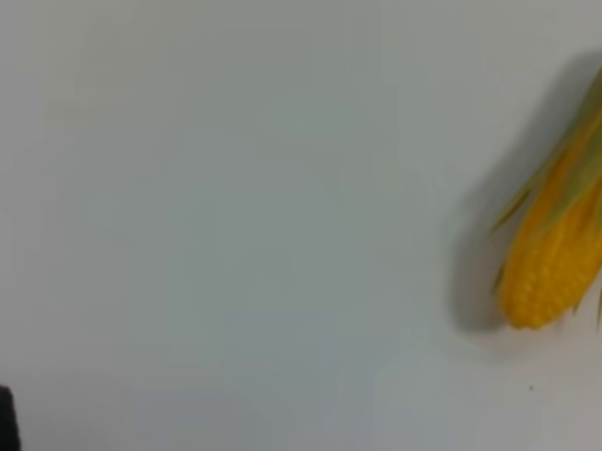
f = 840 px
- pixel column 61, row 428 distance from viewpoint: 15.0 in
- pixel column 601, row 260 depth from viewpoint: 15.2 in
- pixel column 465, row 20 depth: 19.0 in
